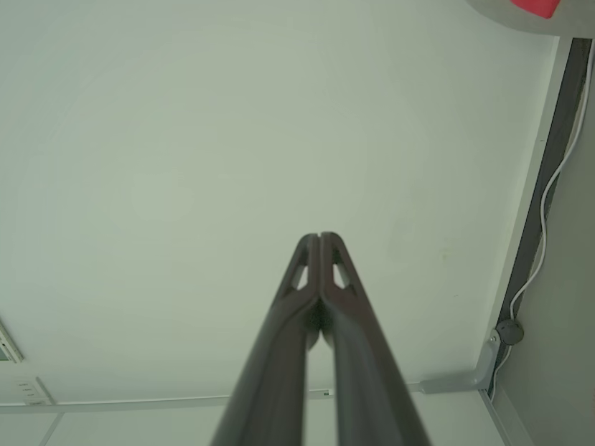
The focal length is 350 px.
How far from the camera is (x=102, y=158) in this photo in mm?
621

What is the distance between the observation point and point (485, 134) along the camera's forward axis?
0.61m

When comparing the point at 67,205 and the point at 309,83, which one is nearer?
the point at 309,83

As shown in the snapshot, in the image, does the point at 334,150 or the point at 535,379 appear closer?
the point at 334,150

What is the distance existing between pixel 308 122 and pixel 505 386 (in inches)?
32.12

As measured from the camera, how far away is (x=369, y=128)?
24.00 inches

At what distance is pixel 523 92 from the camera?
22.79 inches

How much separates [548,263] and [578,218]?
0.12 metres

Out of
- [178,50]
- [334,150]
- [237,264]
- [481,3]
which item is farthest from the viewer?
[237,264]

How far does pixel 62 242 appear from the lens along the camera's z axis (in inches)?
27.63

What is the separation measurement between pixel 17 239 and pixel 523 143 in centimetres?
97.2

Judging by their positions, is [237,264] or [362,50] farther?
[237,264]

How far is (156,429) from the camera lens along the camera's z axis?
2.879ft

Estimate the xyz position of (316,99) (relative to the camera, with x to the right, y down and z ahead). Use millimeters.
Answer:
(33, -206, 585)

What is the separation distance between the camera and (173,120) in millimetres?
594

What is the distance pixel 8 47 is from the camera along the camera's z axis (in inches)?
20.83

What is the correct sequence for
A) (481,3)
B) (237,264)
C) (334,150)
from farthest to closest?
(237,264)
(334,150)
(481,3)

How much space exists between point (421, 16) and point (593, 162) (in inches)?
14.47

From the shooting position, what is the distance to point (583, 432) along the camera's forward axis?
61.6 cm

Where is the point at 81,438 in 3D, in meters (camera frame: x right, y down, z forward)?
(-0.522, 0.522, 0.867)

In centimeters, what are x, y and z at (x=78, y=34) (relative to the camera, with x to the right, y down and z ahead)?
(-32.7, -28.2, 52.4)

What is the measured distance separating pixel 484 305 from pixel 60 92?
0.93 metres

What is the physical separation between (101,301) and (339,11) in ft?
2.40
